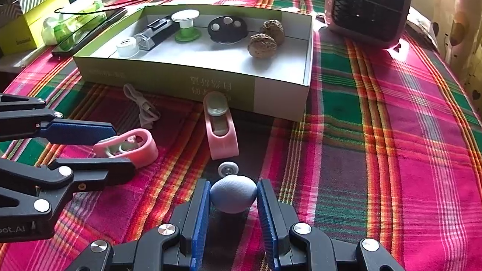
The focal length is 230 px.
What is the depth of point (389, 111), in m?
0.17
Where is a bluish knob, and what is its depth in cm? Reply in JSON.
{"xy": [233, 193], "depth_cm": 11.0}
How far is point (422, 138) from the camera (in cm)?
15.2
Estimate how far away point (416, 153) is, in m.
0.14
